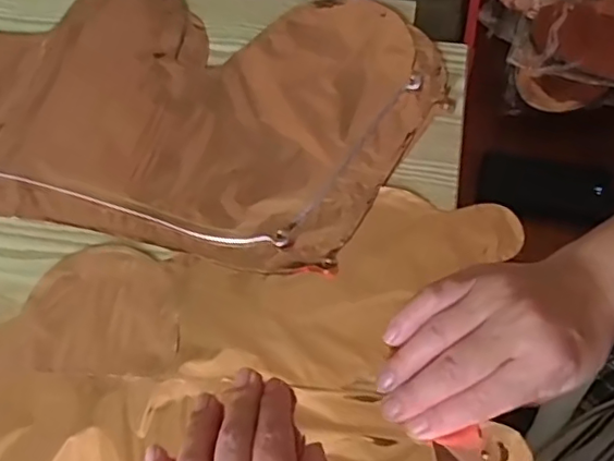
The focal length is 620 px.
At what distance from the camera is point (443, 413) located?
1.056 ft

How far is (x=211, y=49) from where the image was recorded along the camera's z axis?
482 millimetres

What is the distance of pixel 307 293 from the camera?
0.380 metres

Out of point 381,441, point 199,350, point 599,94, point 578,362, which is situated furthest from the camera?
point 599,94

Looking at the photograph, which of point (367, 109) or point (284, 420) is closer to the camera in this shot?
point (284, 420)

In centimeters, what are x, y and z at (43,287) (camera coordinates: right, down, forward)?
(-16.2, 3.4, 39.6)

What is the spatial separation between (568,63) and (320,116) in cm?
45.9

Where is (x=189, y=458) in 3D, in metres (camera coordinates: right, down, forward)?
(-0.057, 0.111, 0.315)

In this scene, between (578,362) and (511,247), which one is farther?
(511,247)

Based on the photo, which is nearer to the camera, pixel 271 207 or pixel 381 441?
pixel 381 441

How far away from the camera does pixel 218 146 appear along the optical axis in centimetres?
42.8

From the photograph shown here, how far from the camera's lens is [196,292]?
38.7 cm

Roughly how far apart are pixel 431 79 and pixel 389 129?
5.3 centimetres

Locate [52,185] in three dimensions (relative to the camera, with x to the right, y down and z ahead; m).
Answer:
(-0.172, -0.031, 0.432)

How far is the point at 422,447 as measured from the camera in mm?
333

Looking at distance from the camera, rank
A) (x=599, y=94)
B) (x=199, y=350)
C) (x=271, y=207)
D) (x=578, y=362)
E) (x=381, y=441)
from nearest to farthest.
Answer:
(x=578, y=362) < (x=381, y=441) < (x=199, y=350) < (x=271, y=207) < (x=599, y=94)

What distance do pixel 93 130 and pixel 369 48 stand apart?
21.0 cm

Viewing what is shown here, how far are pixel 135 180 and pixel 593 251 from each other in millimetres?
292

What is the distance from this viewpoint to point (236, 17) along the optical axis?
493 mm

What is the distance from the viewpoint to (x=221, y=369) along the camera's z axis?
36.4cm

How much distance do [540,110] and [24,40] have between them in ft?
1.970

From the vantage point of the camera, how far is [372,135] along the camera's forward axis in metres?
0.430

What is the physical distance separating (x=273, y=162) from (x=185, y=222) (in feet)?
0.230
